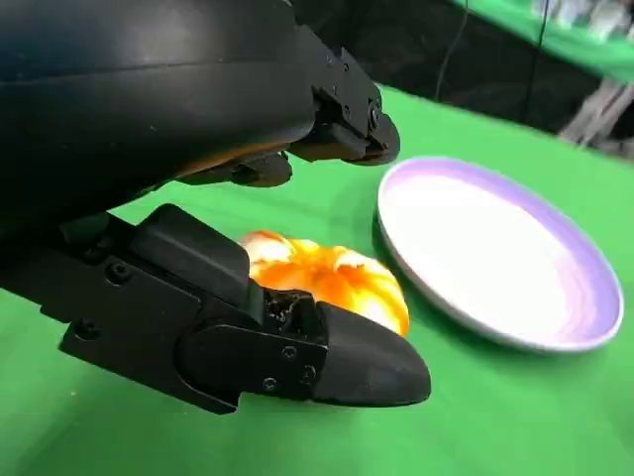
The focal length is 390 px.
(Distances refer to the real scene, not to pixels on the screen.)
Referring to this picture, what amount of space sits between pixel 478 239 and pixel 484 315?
8.4cm

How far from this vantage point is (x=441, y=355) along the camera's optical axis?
9.24 inches

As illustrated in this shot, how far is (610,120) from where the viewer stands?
0.98 m

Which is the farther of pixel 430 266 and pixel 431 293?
pixel 430 266

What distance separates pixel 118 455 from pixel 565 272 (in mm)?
334

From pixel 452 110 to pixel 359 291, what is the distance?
430 millimetres

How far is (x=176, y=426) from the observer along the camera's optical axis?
16.8 cm

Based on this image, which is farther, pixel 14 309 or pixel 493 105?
pixel 493 105

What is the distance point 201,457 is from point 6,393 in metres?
0.09

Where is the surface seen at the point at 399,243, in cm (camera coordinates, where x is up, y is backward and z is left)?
(-0.3, -29.1, -5.7)

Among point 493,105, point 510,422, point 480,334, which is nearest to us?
point 510,422

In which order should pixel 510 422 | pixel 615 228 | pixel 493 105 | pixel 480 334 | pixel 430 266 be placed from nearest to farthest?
pixel 510 422, pixel 480 334, pixel 430 266, pixel 615 228, pixel 493 105

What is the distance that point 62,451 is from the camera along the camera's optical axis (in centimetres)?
15.1

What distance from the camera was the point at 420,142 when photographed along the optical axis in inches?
17.20

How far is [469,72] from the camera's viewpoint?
36.54 inches

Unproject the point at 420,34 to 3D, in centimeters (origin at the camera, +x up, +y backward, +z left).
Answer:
(46.8, -87.9, -22.2)

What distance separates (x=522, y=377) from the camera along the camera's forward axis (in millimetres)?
239

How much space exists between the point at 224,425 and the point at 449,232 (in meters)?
0.23

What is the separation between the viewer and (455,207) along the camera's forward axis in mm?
351

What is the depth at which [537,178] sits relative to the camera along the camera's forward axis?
0.45 meters

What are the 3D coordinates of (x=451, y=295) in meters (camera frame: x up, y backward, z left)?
(-0.039, -0.271, -0.089)

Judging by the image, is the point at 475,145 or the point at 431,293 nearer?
the point at 431,293

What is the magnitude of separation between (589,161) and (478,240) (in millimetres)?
345
